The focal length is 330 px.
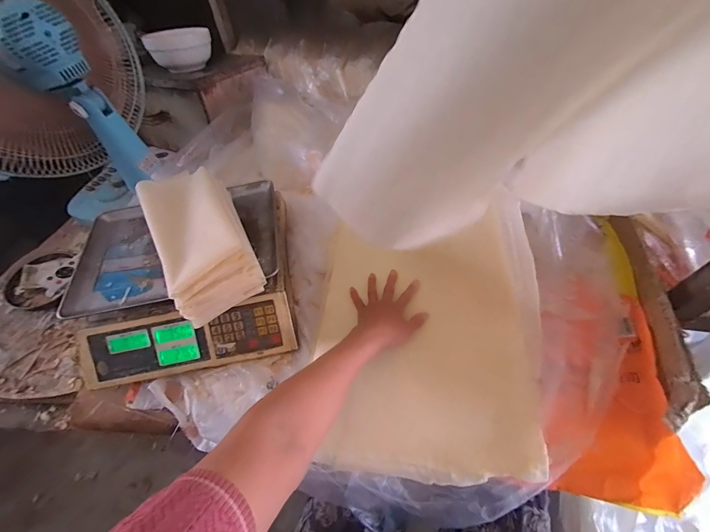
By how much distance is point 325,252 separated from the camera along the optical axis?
64.2 centimetres

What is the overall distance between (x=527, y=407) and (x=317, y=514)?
0.338m

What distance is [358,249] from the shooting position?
64.1 centimetres

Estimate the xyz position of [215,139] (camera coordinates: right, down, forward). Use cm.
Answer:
(-35.2, -31.7, 81.9)

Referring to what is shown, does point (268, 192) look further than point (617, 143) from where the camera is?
Yes

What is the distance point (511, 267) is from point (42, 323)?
865mm

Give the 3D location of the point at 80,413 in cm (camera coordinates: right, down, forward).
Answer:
(-45.8, 24.7, 54.4)

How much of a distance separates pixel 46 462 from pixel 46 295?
2.021ft

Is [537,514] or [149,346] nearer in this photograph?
[537,514]

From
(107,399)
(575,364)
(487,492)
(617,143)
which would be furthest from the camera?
(107,399)

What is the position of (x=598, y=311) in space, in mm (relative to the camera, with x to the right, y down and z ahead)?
(413, 78, 552)

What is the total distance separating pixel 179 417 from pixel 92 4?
2.576ft

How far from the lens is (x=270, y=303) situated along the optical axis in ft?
1.697

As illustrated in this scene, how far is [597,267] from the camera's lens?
571mm

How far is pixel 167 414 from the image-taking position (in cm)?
52.8

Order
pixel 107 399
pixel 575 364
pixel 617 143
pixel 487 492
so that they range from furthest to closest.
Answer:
pixel 107 399 > pixel 575 364 > pixel 487 492 > pixel 617 143

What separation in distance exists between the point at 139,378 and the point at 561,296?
0.710 m

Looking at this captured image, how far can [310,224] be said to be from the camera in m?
0.677

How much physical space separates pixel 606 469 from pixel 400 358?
1.020 ft

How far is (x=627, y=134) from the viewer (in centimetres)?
20.1

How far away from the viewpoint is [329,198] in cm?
30.6

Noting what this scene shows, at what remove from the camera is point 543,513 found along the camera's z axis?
1.423ft

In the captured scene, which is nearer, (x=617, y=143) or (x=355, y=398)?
(x=617, y=143)
